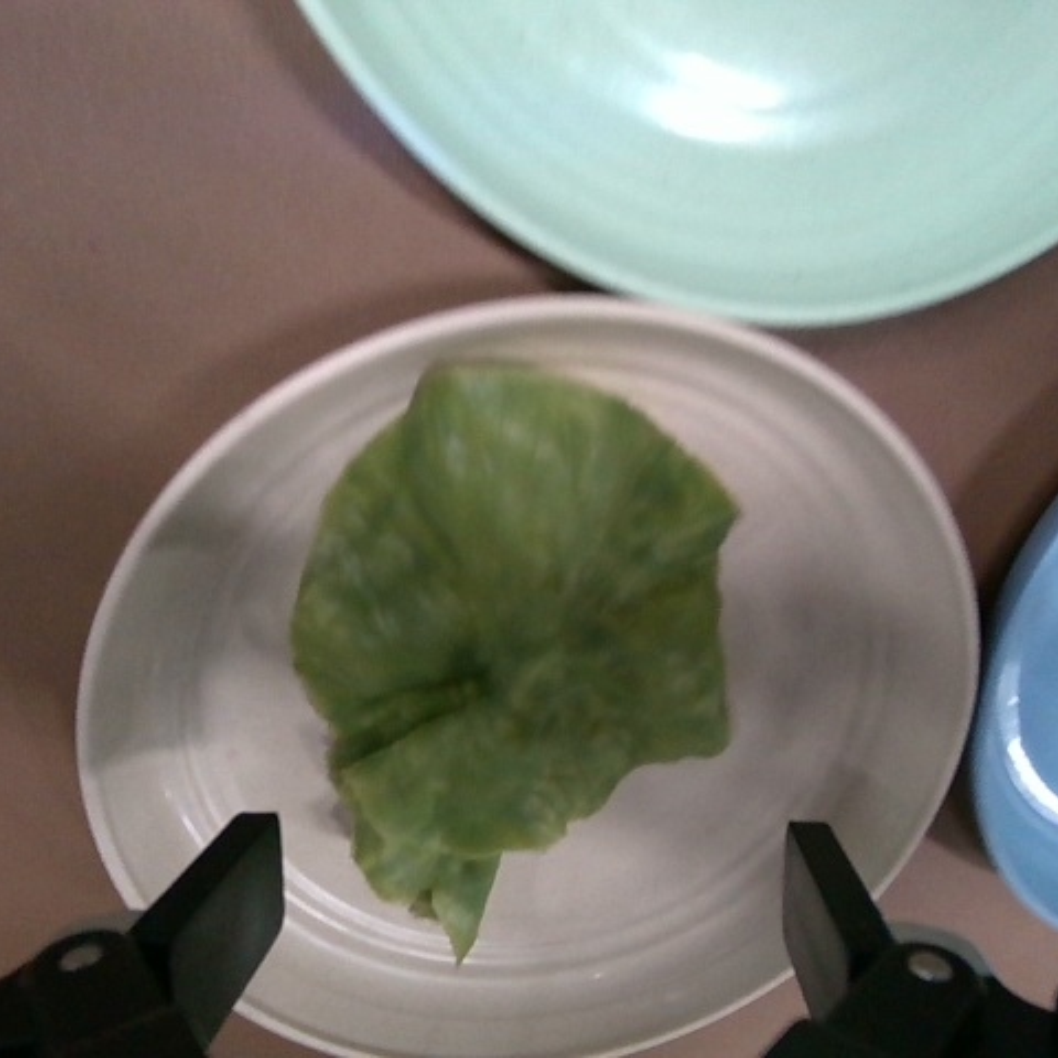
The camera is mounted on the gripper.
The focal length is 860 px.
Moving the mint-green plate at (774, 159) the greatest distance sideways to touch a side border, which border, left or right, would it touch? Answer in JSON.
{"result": "left"}

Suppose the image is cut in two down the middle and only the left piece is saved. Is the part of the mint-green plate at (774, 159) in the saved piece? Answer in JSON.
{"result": "no"}

